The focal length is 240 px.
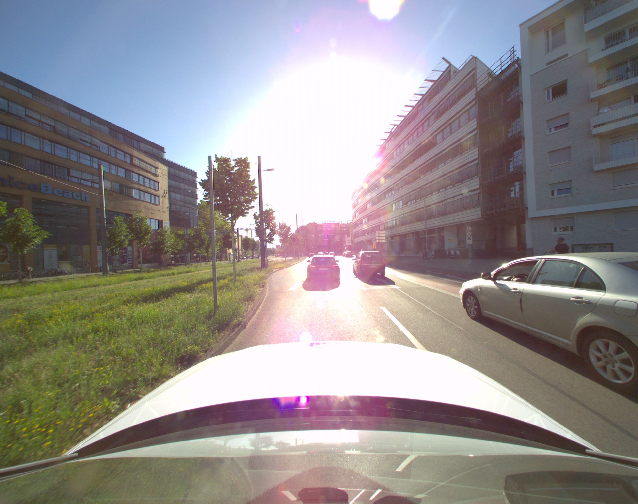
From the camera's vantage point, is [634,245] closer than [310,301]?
No

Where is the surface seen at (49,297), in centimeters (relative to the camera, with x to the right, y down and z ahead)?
(-1325, 223, 1155)

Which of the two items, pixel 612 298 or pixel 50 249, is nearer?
pixel 612 298

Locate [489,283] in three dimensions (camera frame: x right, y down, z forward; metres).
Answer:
(3.21, 0.63, 4.63)

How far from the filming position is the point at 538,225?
21809mm

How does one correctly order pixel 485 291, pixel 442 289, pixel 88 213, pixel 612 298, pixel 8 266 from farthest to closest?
pixel 88 213 > pixel 8 266 > pixel 442 289 > pixel 485 291 > pixel 612 298

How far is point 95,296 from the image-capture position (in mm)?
10953

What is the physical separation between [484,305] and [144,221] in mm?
28539

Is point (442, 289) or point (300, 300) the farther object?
point (442, 289)

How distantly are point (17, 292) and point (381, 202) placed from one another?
51417mm

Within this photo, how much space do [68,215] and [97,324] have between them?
1951 inches

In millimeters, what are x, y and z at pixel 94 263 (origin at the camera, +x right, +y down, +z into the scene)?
(-36843, 2034, 38398)

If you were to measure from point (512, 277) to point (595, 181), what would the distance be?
76.7ft

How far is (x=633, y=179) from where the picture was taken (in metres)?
17.4

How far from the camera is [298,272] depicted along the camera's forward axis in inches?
757

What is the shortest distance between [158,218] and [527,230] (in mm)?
64053

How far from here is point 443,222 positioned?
105ft

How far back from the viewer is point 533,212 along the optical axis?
21.6 meters

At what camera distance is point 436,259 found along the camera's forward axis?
3028 cm

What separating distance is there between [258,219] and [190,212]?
55.0 meters

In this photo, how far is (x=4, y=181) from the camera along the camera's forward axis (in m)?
28.8

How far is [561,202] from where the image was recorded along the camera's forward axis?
20.2 metres

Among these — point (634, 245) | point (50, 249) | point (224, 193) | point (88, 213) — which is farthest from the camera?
point (88, 213)
